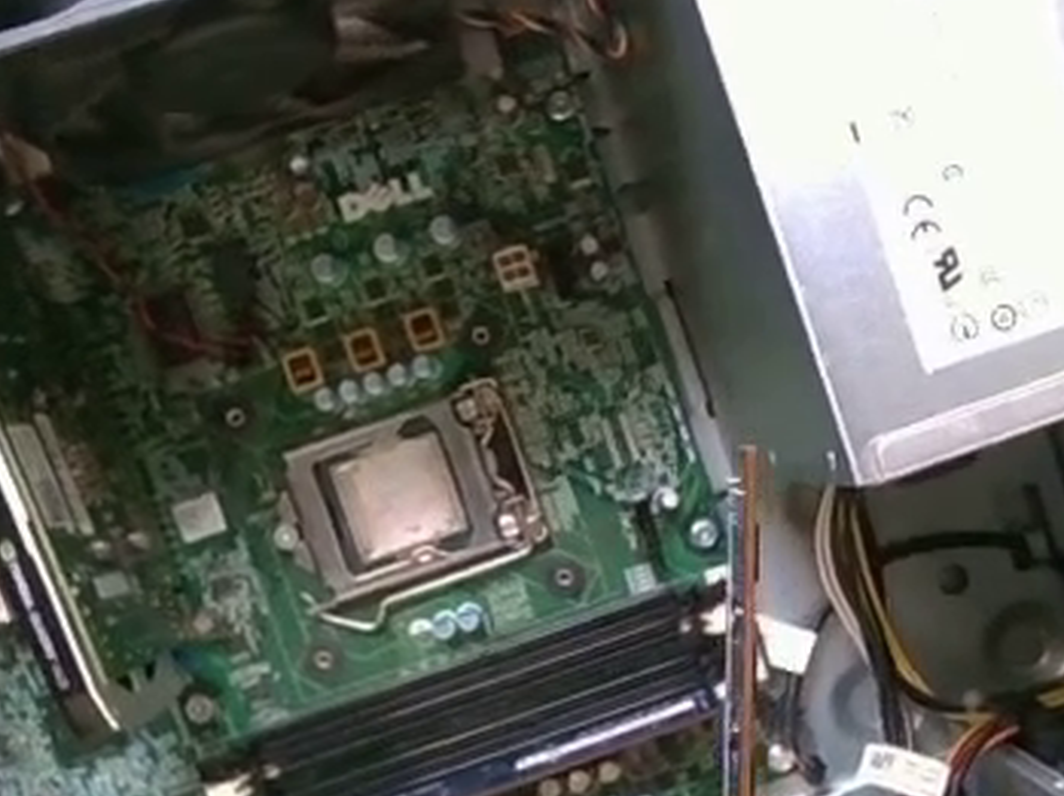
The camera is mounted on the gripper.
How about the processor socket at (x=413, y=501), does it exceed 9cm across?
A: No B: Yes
A
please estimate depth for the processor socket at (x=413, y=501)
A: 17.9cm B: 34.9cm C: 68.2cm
B
